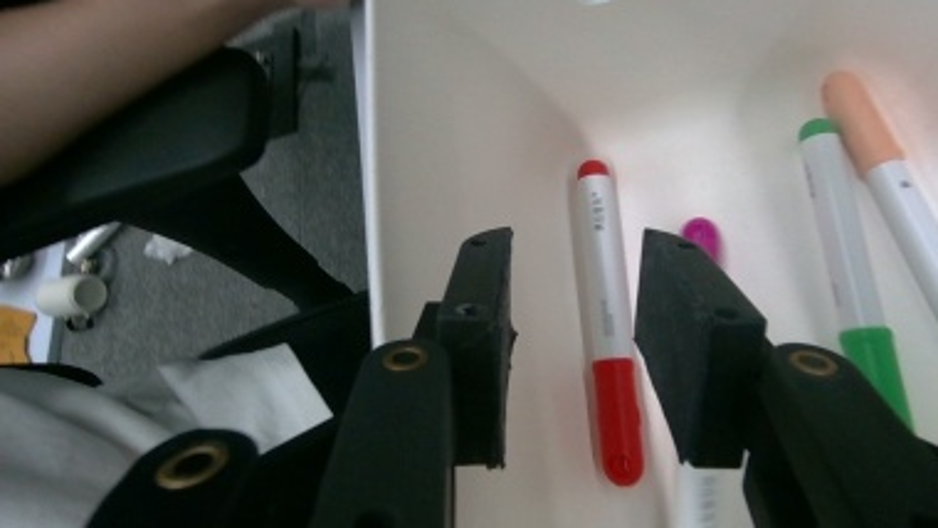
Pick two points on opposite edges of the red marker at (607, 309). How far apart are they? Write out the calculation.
Physical span ≈ 13.5 cm
Edges: (594, 161), (624, 485)
Apparent span = √((624 - 594)² + (485 - 161)²) = 325 px
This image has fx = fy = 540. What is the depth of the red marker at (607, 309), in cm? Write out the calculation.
Depth = focal length · physical span / apparent span = 540 · 13.5 / 325 = 22.4 cm
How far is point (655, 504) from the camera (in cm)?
20.5
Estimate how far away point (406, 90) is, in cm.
13.9
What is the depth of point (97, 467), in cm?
29.2
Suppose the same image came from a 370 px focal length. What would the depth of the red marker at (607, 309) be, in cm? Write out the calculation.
Depth = focal length · physical span / apparent span = 370 · 13.5 / 325 = 15.4 cm
